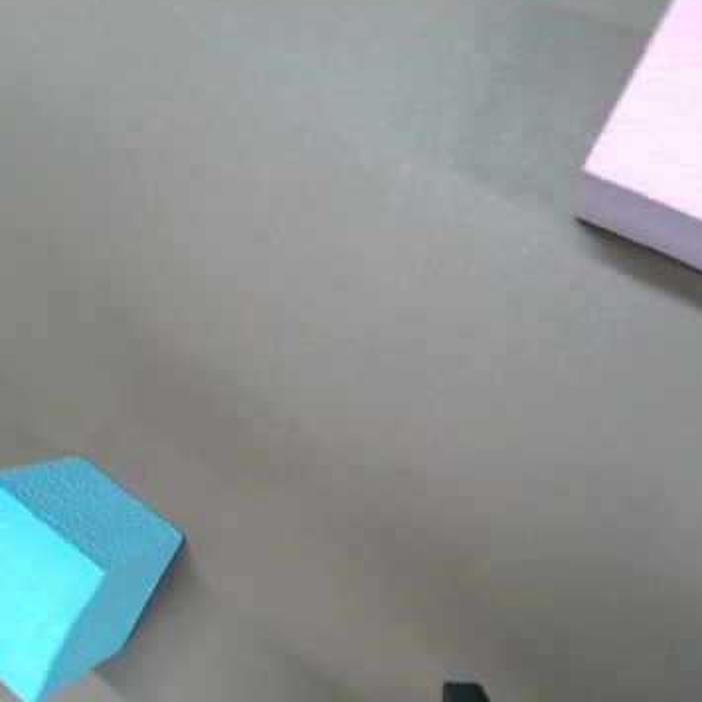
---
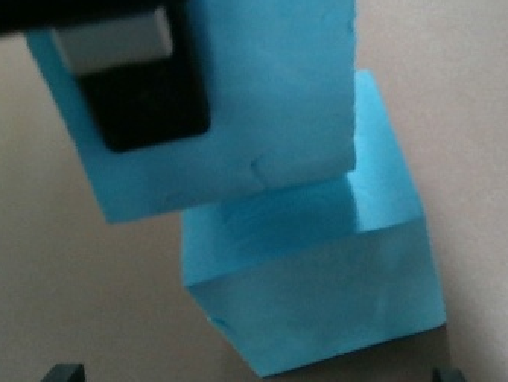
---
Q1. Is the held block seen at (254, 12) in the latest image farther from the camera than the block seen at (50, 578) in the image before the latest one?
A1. No

